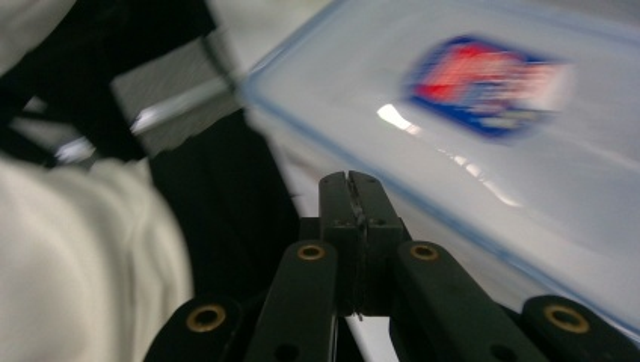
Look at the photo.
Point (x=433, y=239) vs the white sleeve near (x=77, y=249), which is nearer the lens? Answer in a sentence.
The nearer one is point (x=433, y=239).

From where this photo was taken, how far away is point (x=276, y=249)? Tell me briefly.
29.4 centimeters.

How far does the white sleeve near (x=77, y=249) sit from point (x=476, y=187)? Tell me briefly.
Roughly 29.9 centimeters in a straight line.

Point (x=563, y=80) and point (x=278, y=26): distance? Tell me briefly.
Just about 23.0 centimeters.

